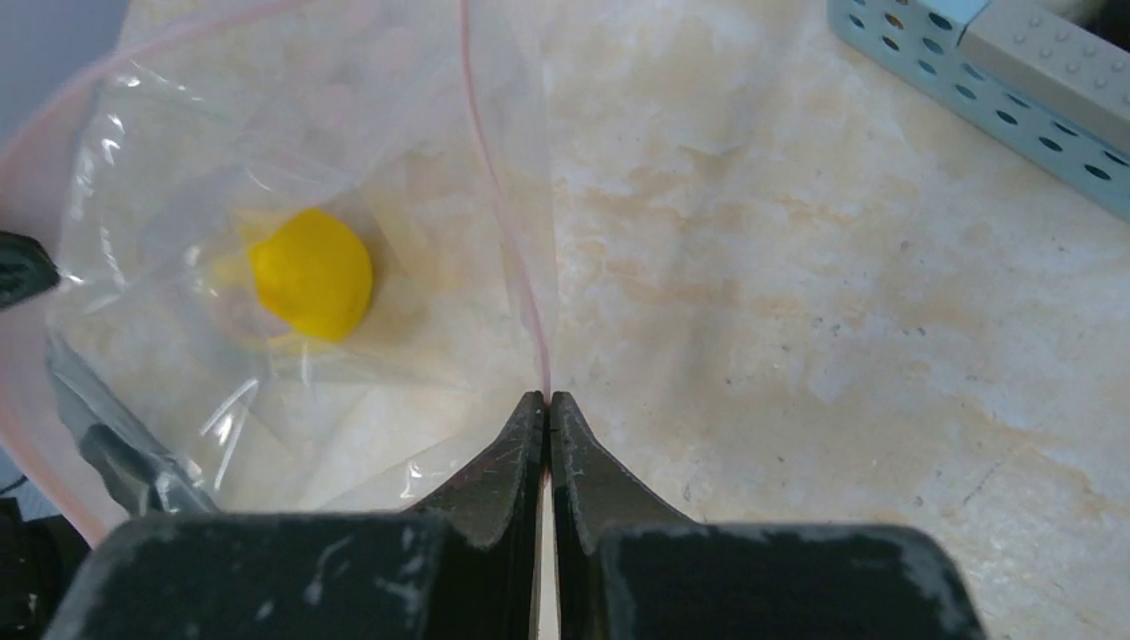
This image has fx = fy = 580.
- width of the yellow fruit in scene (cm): 6.0
